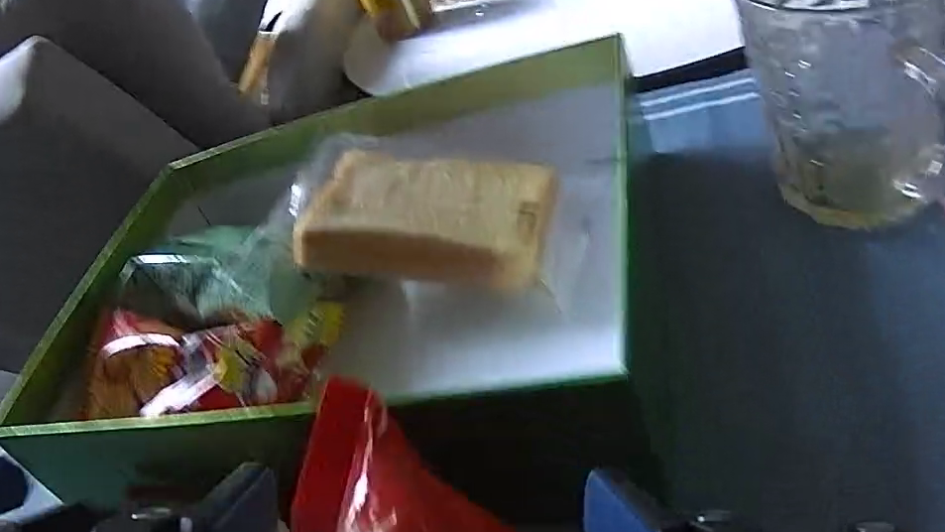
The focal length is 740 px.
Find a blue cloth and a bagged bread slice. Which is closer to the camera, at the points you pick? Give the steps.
Blue cloth: at (868, 399), depth ~ 20.6 cm
Bagged bread slice: at (431, 225), depth ~ 30.3 cm
Compare the depths: 20.6 < 30.3
Answer: blue cloth
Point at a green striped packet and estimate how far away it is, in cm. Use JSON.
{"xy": [213, 280], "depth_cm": 32.6}
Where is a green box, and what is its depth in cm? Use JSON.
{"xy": [183, 439], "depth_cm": 23.6}
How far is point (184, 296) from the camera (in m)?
0.331
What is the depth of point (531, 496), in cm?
21.6
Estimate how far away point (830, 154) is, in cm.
23.9
